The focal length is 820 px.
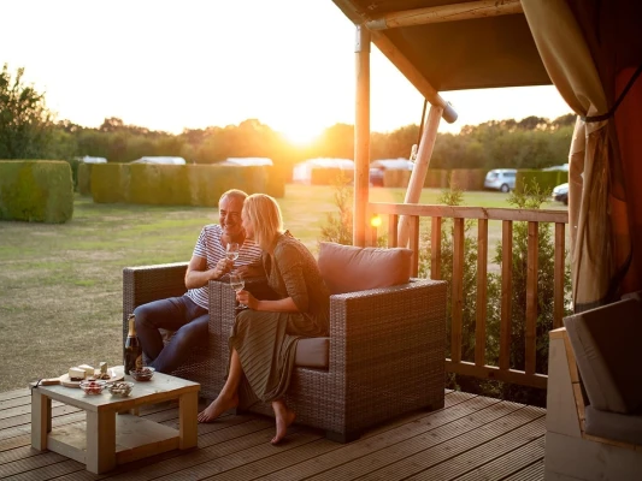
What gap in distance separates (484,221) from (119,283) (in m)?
5.95

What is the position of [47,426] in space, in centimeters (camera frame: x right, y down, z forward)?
(-121, 82, 358)

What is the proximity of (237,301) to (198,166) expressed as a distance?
51.4 ft

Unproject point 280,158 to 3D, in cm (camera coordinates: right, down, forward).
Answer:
(-97, -195, 1925)

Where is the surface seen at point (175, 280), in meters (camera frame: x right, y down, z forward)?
(-0.84, 0.23, 4.71)

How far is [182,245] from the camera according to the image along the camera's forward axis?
42.5 ft

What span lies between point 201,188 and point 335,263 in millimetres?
15911

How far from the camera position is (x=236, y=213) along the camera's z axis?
4.31m

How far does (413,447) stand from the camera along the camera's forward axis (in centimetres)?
372

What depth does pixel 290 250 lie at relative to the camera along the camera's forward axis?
392 cm

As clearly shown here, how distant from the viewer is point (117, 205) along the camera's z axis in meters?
20.6

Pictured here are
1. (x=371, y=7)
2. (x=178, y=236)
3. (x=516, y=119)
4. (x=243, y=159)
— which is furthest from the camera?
(x=243, y=159)

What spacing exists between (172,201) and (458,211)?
16335 millimetres

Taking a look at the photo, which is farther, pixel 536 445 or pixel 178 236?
pixel 178 236

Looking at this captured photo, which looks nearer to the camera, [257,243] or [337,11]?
[257,243]

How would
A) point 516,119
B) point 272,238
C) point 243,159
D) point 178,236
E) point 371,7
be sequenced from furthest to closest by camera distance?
point 243,159, point 178,236, point 516,119, point 371,7, point 272,238

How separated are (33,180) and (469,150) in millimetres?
9080

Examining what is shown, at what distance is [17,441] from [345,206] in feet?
10.5

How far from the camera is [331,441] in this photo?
3798 mm

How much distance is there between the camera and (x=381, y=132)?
9.44 metres

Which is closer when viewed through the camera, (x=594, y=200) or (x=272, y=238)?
(x=594, y=200)

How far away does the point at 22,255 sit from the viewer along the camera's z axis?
1162 cm

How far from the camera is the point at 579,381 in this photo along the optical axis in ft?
10.3
